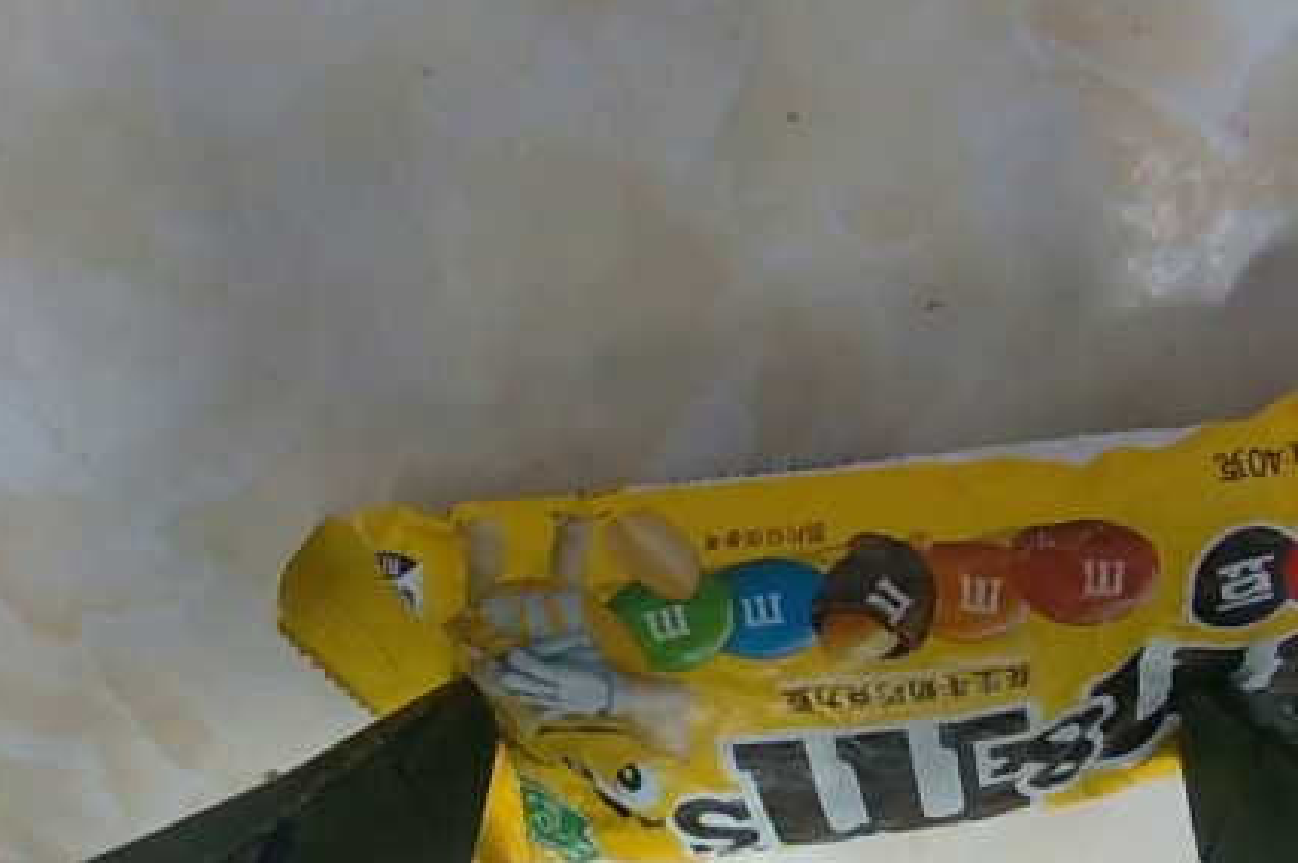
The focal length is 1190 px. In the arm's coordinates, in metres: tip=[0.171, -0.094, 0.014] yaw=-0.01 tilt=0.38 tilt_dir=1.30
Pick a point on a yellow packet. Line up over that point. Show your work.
Yellow packet: pixel (910, 642)
Where the gripper would land: (834, 704)
Error right in the image ≈ 0.007 m
Error up in the image ≈ 0.022 m
Image right, in the arm's axes = (cos(yaw), sin(yaw)) = (cos(-0.01), sin(-0.01)) = (1.000, -0.010)
Image up, in the arm's axes = (-sin(yaw), cos(yaw)) = (0.010, 1.000)
Move = error right * image right + error up * image up = 0.007 * (1.000, -0.010) + 0.022 * (0.010, 1.000) = (0.007, 0.022) m
Target = tip + move = (0.171, -0.094) + (0.007, 0.022) = (0.178, -0.072) m
Length of the move = sqrt(0.007^2 + 0.022^2) = 0.023 m
Lined up before the move (within 0.02 m)? 0.023 >= 0.02, so no
